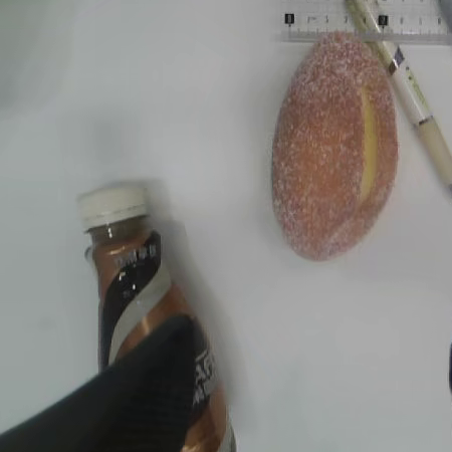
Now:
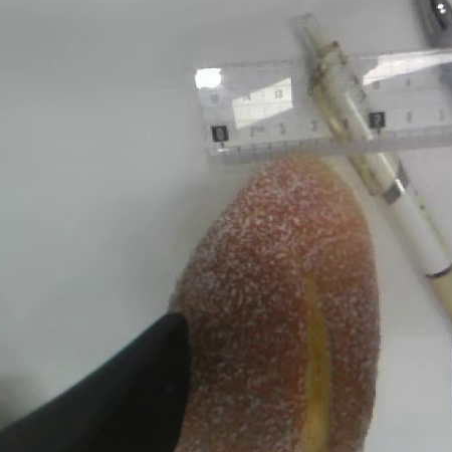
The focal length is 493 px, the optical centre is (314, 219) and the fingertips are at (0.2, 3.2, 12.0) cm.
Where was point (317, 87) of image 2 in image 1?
out of view
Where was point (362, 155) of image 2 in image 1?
[374, 41]
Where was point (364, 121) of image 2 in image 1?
[375, 20]
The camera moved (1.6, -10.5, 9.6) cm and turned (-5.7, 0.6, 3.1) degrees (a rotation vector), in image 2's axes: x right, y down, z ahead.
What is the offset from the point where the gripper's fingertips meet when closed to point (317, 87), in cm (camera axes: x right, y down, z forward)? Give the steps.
Match in image 1: out of view, so can't triangulate
Depth ~ 15.3 cm
Right of the camera = (x - centre x) * depth / focal length = (317 - 314) * 15.3 / 493 = 0.1 cm
Down from the camera = (y - centre y) * depth / focal length = (87 - 219) * 15.3 / 493 = -4.1 cm
From the fingertips = (right, down, depth) - fingertips = (0.1, -4.1, 15.3) - (0.2, 3.2, 12.0) = (-0.1, -7.3, 3.3) cm
Between the fingers? no
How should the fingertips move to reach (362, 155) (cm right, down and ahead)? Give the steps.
Match in image 1: (374, 41)
Lens distortion: small
Without the rotation = (374, 41) rotated by (5.7, -0.6, -3.1) degrees = (360, -19)
Shift in y = -19 - 155 = -174 px
Pixels from centre = -19 - 219 = -238 px
Depth = (focal length * move down - pixels from centre * move ahead) / shift = (493 * (-10.5) - (-238) * 9.6) / (-174) = (-5176.5 - (-2284.8)) / (-174) = -2891.7 / (-174) = 16.6 cm
Right of the camera = (x - centre x) * depth / focal length = (362 - 314) * 16.6 / 493 = 1.6 cm
Down from the camera = (y - centre y) * depth / focal length = (155 - 219) * 16.6 / 493 = -2.2 cm
From the fingertips = (right, down, depth) - fingertips = (1.6, -2.2, 16.6) - (0.2, 3.2, 12.0) = (1.4, -5.4, 4.6) cm
Between the fingers? no
